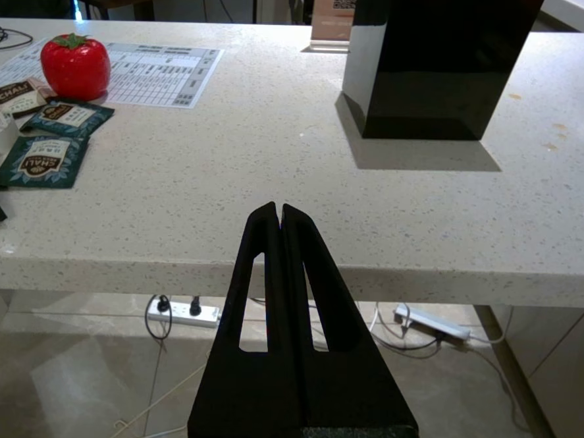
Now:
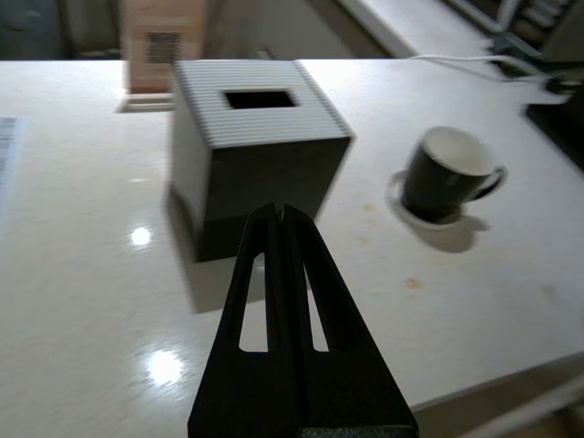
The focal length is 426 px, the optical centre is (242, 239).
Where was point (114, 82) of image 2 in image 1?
[301, 36]
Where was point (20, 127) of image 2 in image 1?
[220, 54]
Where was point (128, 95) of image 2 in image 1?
[312, 41]
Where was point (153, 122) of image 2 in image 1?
[331, 58]
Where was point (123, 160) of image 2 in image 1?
[303, 77]
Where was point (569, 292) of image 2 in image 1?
out of view
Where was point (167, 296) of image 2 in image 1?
[333, 155]
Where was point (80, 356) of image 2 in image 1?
[250, 176]
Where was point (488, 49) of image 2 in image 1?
out of view
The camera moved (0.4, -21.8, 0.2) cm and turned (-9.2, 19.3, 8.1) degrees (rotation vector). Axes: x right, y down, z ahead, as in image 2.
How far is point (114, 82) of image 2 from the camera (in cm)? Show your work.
Match in image 1: (301, 36)
Lens distortion: small
With the camera's turn undone = (301, 36) rotated by (9.2, -19.3, -8.1) degrees = (116, -59)
Shift in y = -59 - 82 = -141 px
Pixels from centre = -59 - 239 = -298 px
Depth = (focal length · move down - pixels from centre · move ahead) / shift = (426 · (-21.8) - (-298) · 0.2) / (-141) = (-9286.8 - (-59.6)) / (-141) = -9227.2 / (-141) = 65.4 cm
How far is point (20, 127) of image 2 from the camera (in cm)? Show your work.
Match in image 1: (220, 54)
Lens distortion: small
With the camera's turn undone = (220, 54) rotated by (9.2, -19.3, -8.1) degrees = (20, -40)
Shift in y = -40 - 127 = -167 px
Pixels from centre = -40 - 239 = -279 px
Depth = (focal length · move down - pixels from centre · move ahead) / shift = (426 · (-21.8) - (-279) · 0.2) / (-167) = (-9286.8 - (-55.8)) / (-167) = -9231 / (-167) = 55.3 cm
